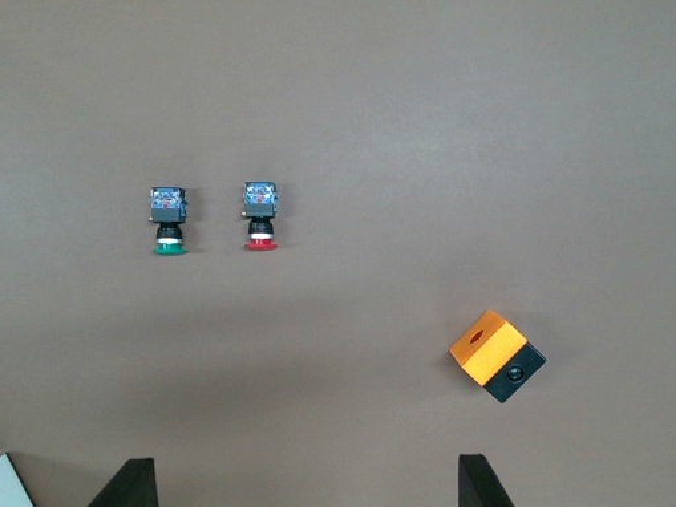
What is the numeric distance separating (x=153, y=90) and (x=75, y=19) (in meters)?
0.122

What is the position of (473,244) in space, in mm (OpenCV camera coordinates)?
(167, -10, 632)

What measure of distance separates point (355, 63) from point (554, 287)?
1.198ft

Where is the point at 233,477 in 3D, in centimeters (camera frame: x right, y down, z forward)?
(-13.9, 29.7, 66.6)

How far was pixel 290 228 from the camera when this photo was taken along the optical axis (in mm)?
635

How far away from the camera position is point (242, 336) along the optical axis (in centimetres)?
64.9

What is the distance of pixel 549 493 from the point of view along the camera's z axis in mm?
661

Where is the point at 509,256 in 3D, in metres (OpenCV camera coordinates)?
(0.212, 0.004, 0.633)

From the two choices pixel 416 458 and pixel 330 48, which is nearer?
pixel 330 48

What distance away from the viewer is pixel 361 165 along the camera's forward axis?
62.6 cm

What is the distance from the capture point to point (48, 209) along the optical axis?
0.638m

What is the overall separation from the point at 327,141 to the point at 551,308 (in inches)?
13.65

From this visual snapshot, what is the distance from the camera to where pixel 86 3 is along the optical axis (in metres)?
0.615

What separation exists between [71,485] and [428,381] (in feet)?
1.627

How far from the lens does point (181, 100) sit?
2.045 ft

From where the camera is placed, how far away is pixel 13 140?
2.071 feet

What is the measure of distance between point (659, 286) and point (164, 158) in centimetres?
63.2

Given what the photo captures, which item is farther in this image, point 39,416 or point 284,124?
point 39,416

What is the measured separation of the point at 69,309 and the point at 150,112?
26.9 cm

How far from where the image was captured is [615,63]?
23.98 inches
